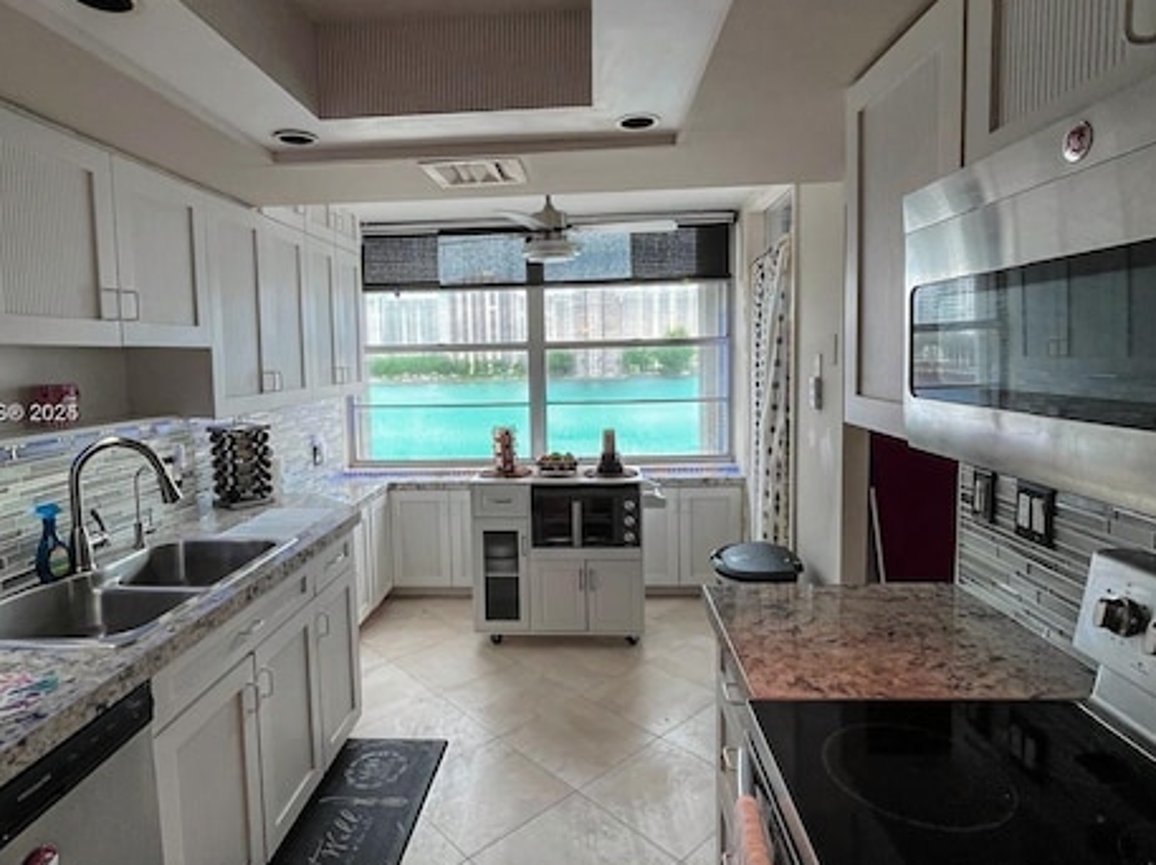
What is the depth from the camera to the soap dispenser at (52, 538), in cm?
193.8
